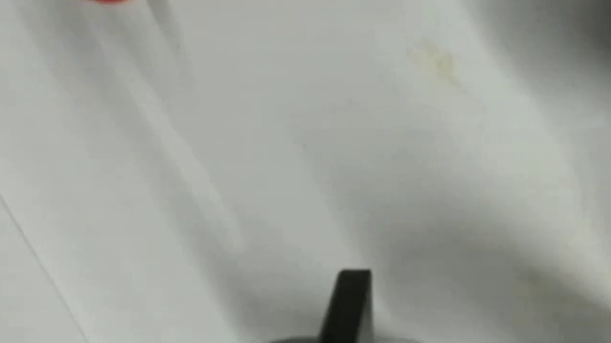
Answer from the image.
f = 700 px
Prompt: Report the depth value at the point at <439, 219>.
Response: 42.3 cm.

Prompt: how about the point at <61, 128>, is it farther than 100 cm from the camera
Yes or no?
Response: No.

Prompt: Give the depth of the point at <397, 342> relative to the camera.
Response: 45.9 cm.

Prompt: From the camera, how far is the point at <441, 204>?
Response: 42.1 cm.

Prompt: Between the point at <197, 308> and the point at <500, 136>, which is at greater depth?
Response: The point at <197, 308>.

